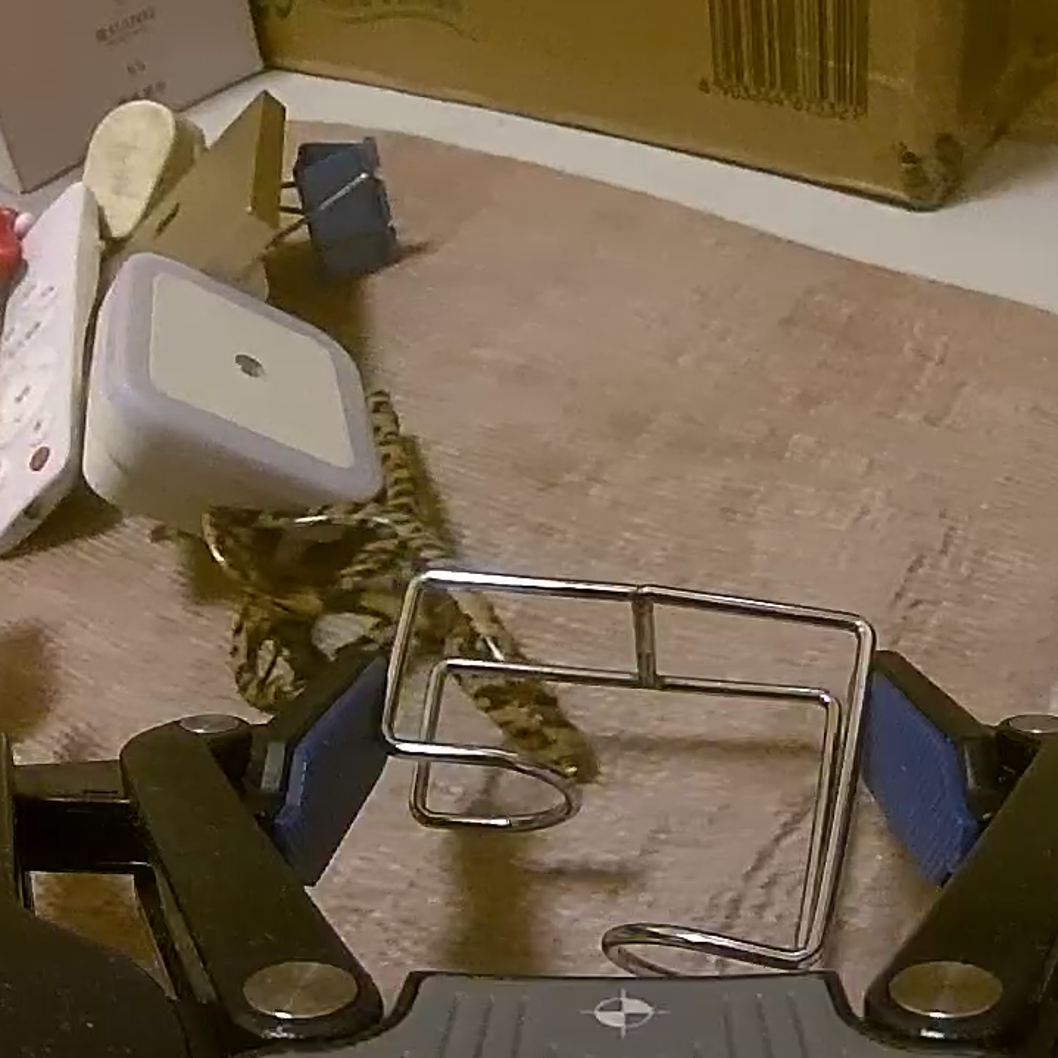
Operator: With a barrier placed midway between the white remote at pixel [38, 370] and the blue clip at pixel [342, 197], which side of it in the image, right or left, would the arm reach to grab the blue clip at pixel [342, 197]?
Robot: Right
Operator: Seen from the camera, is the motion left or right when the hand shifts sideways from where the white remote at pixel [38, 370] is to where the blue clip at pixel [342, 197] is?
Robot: Right
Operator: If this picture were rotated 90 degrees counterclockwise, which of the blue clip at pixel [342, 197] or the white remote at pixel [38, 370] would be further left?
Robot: The blue clip
